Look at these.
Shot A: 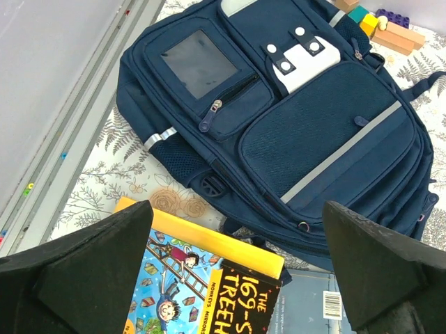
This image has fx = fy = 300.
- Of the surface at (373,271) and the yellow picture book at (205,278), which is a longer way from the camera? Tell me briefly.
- The yellow picture book at (205,278) sits farther back.
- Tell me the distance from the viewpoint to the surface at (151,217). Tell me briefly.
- Close to 15.5 cm.
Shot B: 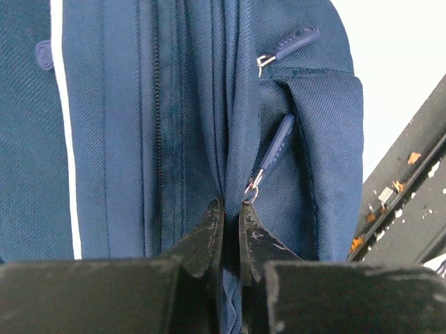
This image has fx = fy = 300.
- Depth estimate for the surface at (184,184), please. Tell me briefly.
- The depth is 14.9 cm.
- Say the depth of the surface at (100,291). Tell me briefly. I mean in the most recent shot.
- Looks like 3.2 cm.
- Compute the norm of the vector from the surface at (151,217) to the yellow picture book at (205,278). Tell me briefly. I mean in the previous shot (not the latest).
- Approximately 19.0 cm.
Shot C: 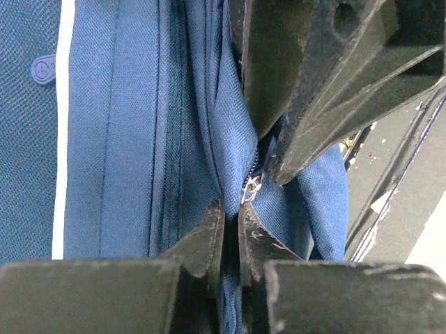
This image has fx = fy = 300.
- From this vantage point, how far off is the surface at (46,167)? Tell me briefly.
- Maybe 16.1 cm.
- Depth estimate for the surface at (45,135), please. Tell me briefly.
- Approximately 15.9 cm.
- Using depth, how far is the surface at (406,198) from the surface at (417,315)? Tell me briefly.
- Around 35.2 cm, point to point.
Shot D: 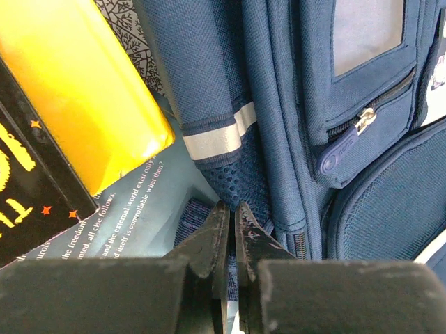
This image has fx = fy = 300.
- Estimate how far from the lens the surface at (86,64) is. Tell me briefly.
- Depth: 12.5 cm.
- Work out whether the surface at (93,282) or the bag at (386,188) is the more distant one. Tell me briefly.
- The bag at (386,188) lies farther out.
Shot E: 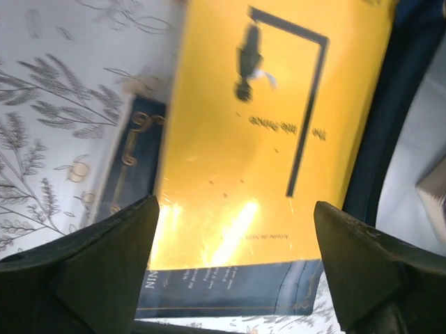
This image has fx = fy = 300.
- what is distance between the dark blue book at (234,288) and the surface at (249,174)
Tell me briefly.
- Roughly 10.7 cm in a straight line.
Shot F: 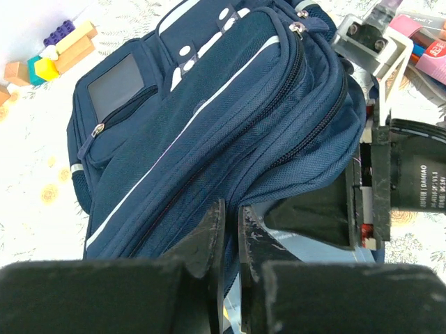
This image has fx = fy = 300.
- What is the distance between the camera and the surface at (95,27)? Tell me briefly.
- I'd say 54.0 cm.
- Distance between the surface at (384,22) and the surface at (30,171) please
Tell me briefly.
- Roughly 55.1 cm.
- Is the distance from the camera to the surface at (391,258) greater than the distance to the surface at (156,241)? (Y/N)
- Y
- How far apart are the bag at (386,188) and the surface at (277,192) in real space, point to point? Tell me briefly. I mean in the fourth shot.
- Approximately 10.3 cm.
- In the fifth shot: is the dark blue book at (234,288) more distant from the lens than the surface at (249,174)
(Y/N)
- Y
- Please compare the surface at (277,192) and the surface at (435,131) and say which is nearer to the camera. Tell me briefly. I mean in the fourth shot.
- The surface at (277,192) is nearer.
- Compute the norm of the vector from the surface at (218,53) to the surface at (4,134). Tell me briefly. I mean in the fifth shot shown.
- Approximately 12.4 cm.
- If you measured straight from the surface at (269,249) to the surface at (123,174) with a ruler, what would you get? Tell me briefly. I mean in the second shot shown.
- That's roughly 9.4 cm.
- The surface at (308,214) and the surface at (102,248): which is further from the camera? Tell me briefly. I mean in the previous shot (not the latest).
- the surface at (308,214)
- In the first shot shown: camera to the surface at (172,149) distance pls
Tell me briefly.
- The surface at (172,149) sits about 39.2 cm away.
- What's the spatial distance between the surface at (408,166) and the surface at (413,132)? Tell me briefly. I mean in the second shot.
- Looks like 3.2 cm.
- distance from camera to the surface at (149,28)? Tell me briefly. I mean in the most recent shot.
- Somewhere near 50.1 cm.
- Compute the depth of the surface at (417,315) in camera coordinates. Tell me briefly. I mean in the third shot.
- That's 2.9 cm.
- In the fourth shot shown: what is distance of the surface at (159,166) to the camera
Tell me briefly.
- About 16.7 cm.
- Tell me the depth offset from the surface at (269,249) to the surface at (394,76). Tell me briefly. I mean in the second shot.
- By about 16.5 cm.
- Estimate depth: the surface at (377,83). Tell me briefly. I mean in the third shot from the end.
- That's 18.1 cm.
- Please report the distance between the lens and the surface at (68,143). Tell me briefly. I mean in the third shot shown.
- Estimated at 14.3 cm.
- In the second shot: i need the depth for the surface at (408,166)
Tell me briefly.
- I'd say 26.9 cm.
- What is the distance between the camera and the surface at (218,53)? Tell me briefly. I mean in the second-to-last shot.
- Approximately 16.5 cm.
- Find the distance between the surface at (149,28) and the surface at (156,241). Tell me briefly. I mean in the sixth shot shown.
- About 44.5 cm, straight-line.
